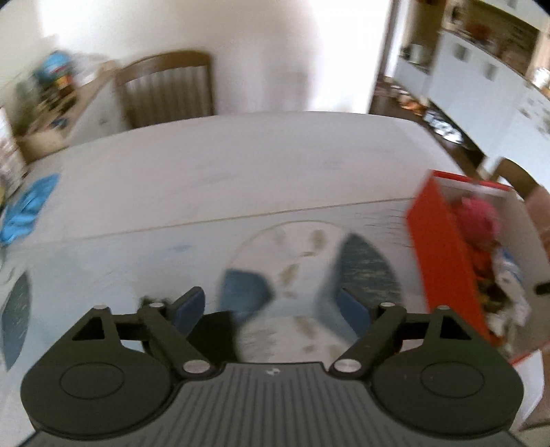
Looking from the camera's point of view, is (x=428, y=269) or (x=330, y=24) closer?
(x=428, y=269)

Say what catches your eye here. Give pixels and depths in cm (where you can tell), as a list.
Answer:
- patterned tablecloth (292, 261): 34.5 cm
- box (443, 261): 27.2 cm
- pink plush (477, 216): 28.9 cm
- wooden chair (165, 89): 95.8 cm
- blue cloth (25, 213)

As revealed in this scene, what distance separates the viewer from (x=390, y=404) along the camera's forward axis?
0.140 ft

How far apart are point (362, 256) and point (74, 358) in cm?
35.4

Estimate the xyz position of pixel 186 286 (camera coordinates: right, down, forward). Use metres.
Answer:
(-0.114, 0.075, 0.319)

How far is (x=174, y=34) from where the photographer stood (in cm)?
79.8

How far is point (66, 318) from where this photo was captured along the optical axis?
0.27 m

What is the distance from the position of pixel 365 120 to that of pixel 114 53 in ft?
3.53

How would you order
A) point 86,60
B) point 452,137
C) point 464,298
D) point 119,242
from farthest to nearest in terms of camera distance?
point 452,137, point 86,60, point 119,242, point 464,298

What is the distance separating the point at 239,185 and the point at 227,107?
0.93m

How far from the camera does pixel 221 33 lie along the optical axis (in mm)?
851

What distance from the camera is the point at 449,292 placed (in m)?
0.25

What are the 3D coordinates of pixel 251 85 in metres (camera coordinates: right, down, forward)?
(-0.102, -0.691, 1.094)

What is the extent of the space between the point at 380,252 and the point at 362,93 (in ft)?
3.99

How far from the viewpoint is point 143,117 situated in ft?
3.35

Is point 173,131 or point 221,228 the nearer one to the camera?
point 221,228

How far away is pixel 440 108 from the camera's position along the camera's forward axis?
1.90 meters

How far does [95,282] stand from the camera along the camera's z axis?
312mm
